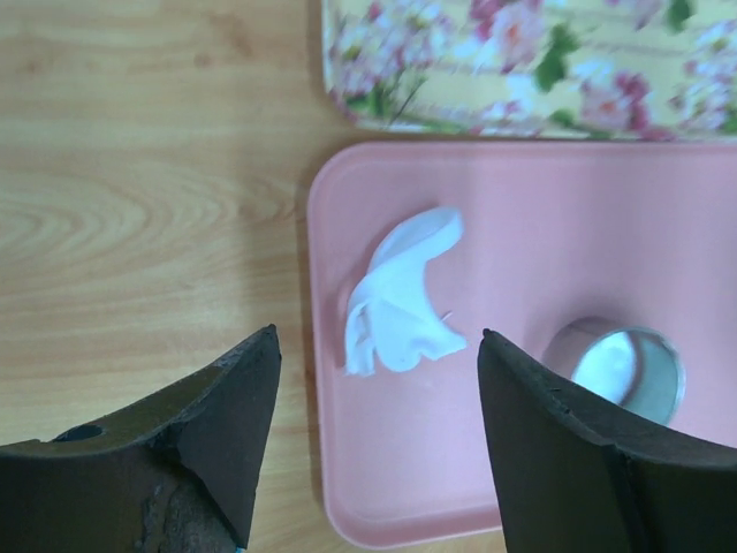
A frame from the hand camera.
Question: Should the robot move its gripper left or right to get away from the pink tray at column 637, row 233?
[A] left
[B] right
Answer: A

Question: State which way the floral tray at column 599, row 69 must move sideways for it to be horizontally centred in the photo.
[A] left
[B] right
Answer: A

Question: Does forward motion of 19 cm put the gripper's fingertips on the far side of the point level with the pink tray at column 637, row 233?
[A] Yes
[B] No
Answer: A

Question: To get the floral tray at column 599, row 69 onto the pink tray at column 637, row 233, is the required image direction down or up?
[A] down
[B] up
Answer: A

